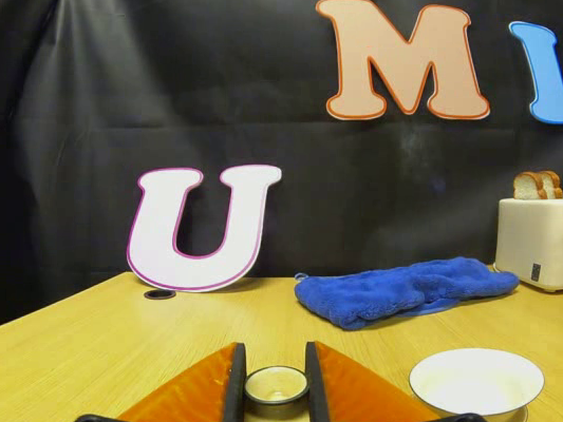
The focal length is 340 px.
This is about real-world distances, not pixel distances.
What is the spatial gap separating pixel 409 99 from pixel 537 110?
32.9 centimetres

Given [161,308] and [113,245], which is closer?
[161,308]

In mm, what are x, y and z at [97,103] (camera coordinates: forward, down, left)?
(595, -249, 382)

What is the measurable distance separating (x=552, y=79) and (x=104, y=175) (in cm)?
105.3

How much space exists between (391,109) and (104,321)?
0.647 metres

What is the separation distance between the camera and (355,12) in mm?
607

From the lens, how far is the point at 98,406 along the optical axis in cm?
18.2

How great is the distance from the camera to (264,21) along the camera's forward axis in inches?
24.26

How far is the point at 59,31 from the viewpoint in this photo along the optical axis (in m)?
0.496

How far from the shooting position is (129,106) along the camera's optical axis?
0.617 meters

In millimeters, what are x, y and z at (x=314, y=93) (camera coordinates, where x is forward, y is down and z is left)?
(628, -264, -66)

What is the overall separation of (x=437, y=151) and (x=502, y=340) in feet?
1.531

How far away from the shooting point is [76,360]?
24.8cm

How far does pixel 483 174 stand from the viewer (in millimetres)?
630

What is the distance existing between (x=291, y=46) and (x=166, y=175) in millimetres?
393

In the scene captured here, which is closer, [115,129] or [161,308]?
[161,308]

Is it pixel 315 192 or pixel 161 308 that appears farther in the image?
pixel 315 192

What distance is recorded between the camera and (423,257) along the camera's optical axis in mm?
648

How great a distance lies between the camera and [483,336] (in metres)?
0.299

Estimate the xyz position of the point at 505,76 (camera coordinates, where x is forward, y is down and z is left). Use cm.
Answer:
(60.3, -34.8, -52.6)

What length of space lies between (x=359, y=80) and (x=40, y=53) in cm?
65.7
